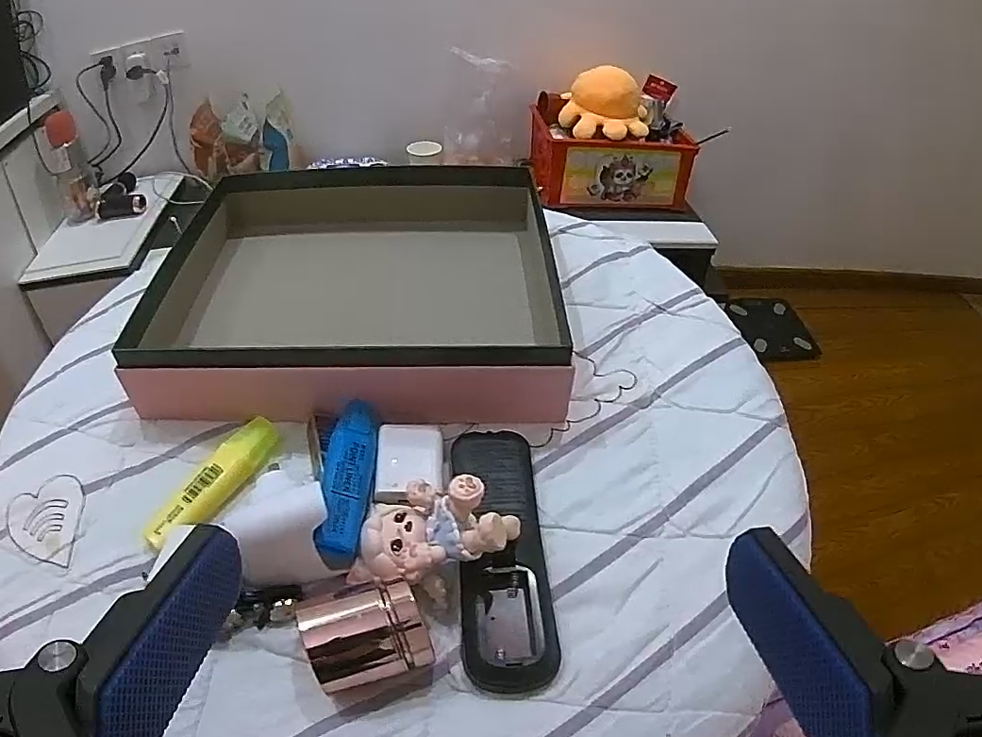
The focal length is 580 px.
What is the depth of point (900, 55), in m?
1.153
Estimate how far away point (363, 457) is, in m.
0.307
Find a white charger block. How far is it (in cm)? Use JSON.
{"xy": [408, 452], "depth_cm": 31.8}
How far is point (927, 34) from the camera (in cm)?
109.5
